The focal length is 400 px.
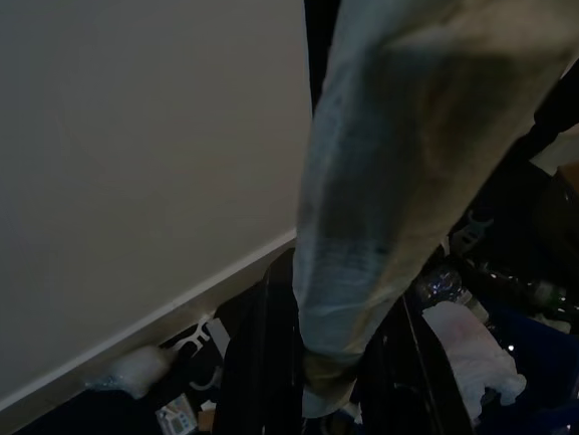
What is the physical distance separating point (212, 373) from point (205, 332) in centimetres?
7.1

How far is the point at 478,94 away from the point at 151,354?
645 millimetres

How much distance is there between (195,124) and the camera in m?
0.441

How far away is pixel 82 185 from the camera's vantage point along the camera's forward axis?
1.351 feet

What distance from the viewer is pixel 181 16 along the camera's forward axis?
14.14 inches

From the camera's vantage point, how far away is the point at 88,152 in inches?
15.45

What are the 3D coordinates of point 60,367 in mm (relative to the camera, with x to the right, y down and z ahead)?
(-327, 214, 578)

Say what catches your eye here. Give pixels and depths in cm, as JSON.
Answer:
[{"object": "pale blurred shaft", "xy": [401, 162], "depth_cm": 4.8}]

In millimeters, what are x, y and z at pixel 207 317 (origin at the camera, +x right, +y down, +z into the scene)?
(-137, 167, 674)

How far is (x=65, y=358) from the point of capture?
1.874 ft

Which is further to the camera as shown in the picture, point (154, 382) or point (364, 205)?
point (154, 382)

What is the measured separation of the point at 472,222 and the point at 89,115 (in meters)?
0.622

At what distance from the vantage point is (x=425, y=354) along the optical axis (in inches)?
2.69

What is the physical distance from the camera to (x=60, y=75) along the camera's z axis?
0.335 meters

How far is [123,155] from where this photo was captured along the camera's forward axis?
1.366ft

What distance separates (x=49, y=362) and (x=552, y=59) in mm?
667

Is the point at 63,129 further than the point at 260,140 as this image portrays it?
No

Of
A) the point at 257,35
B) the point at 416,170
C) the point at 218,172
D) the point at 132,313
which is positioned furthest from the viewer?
the point at 132,313
